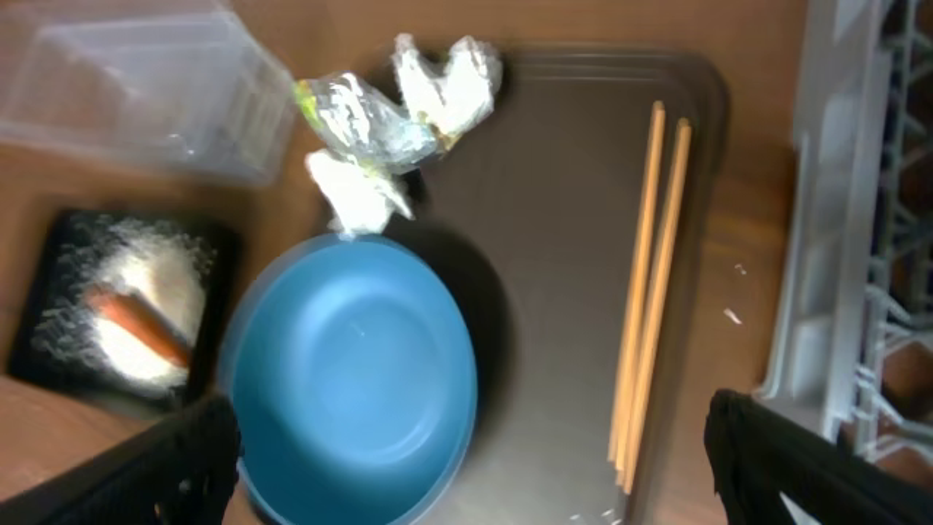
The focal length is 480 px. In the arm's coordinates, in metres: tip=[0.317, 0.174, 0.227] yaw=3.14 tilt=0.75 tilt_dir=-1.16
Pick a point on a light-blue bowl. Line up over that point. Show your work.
Light-blue bowl: pixel (347, 365)
Spot straight below the gripper: (589, 396)
Offset right in the image ≈ -0.184 m
Offset up in the image ≈ 0.021 m
Image right, in the arm's axes = (cos(yaw), sin(yaw)) = (cos(3.14), sin(3.14)) = (-1.000, 0.002)
Image up, in the arm's axes = (-sin(yaw), cos(yaw)) = (-0.002, -1.000)
Move = offset right × image right + offset up × image up = -0.184 × (-1.000, 0.002) + 0.021 × (-0.002, -1.000) = (0.184, -0.021) m
Goal = tip + move = (0.317, 0.174) + (0.184, -0.021) = (0.501, 0.153) m
Distance to move = √(0.184² + (-0.021)²) = 0.185 m
Lined up to begin with (within 0.02 m)? 0.185 ≥ 0.02, so no
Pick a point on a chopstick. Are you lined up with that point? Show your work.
Chopstick: pixel (681, 146)
Spot straight below the gripper: (589, 396)
Offset right in the image ≈ 0.071 m
Offset up in the image ≈ 0.163 m
Image right, in the arm's axes = (cos(yaw), sin(yaw)) = (cos(3.14), sin(3.14)) = (-1.000, 0.002)
Image up, in the arm's axes = (-sin(yaw), cos(yaw)) = (-0.002, -1.000)
Move = offset right × image right + offset up × image up = 0.071 × (-1.000, 0.002) + 0.163 × (-0.002, -1.000) = (-0.071, -0.163) m
Goal = tip + move = (0.317, 0.174) + (-0.071, -0.163) = (0.246, 0.011) m
Distance to move = √((-0.071)² + (-0.163)²) = 0.178 m
Lined up (within 0.02 m)? 0.178 ≥ 0.02, so no
